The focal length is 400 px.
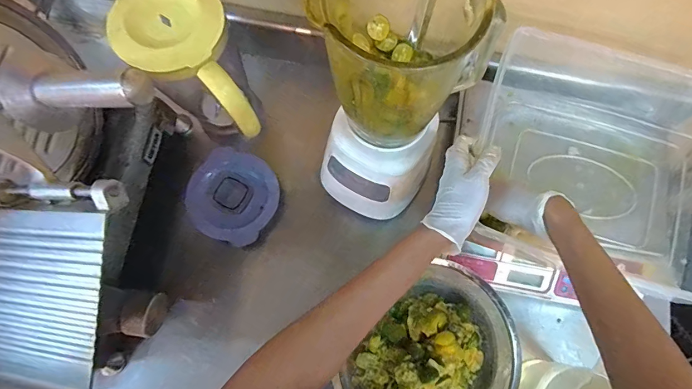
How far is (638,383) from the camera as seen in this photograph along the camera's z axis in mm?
278

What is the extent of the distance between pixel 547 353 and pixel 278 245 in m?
0.50

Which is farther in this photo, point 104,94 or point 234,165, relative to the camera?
point 234,165

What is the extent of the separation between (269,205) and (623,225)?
1.787 feet

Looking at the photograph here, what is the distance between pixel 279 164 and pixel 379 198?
0.31 meters

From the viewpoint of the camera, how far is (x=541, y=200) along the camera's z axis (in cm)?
40.9

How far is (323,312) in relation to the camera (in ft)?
1.31

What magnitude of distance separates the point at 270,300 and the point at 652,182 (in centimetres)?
64.2

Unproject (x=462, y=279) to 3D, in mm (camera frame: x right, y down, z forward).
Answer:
(170, 123, 555)

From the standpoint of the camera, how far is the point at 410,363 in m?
0.49

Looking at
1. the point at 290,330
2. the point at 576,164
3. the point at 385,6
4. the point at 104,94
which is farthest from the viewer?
the point at 576,164

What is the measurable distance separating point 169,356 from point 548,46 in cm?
74.1

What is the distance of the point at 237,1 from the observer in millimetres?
664

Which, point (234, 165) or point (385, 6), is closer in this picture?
point (385, 6)

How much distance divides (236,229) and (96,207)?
230 mm

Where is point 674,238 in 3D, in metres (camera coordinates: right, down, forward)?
(0.485, 0.065, 0.538)

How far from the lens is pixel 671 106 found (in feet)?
1.90

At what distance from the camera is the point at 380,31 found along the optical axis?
0.44 m

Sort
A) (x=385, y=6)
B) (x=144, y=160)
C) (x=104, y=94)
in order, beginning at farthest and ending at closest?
(x=144, y=160)
(x=385, y=6)
(x=104, y=94)

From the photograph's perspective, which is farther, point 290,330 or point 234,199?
point 234,199

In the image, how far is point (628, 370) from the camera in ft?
0.95

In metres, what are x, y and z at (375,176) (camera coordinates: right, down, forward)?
(0.043, -0.024, 0.557)

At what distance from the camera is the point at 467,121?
1.985ft
